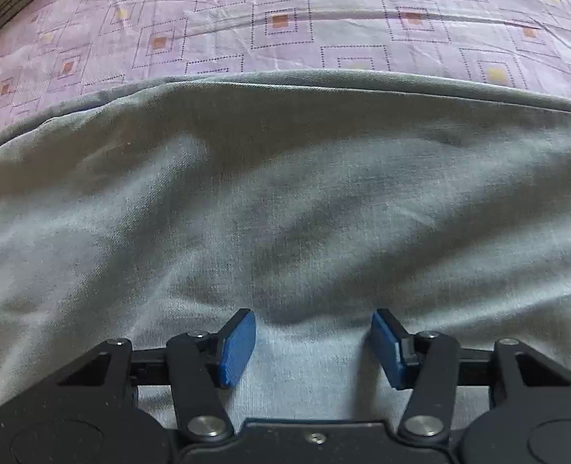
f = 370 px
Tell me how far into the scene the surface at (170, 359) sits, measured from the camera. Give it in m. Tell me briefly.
The surface at (170, 359) lies at roughly 0.088 m from the camera.
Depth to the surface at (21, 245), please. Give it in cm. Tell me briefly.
The estimated depth of the surface at (21, 245) from the camera is 17.9 cm.
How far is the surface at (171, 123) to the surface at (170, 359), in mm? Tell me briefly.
Straight-line distance, the surface at (171, 123) to the surface at (170, 359): 124 mm.
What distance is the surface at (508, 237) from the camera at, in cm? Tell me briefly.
Looking through the camera, the surface at (508, 237) is about 15.1 cm away.
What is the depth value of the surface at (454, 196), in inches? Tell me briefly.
The surface at (454, 196) appears at a camera distance of 6.2 in.
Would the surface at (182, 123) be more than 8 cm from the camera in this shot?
yes
